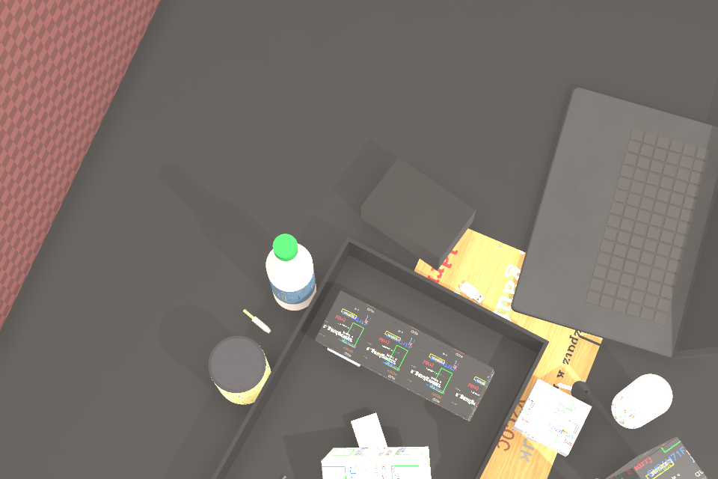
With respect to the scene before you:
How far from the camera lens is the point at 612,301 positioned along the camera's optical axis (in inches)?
69.37

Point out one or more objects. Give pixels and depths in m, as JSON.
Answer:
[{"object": "key", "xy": [577, 389], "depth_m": 1.740}, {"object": "box", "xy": [405, 355], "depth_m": 1.650}]

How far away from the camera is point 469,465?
1.714 m

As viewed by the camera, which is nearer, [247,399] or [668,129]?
[247,399]

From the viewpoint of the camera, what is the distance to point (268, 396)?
5.654 feet

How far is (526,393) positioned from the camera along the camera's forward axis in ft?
5.716

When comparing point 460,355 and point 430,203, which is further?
point 430,203

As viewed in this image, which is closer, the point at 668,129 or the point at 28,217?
the point at 28,217

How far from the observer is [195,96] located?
73.16 inches

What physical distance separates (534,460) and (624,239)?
330 mm

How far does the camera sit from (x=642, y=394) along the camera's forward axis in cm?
160.9

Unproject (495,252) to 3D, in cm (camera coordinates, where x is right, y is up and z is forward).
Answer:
(19.0, -1.8, 179.4)

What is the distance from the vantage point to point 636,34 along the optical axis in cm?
188.2

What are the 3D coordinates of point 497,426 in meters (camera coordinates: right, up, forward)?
(0.186, -0.250, 1.728)

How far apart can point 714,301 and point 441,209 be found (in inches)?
14.93

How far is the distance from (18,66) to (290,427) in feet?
1.939

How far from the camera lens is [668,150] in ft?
5.973

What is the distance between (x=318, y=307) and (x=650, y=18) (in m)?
0.648
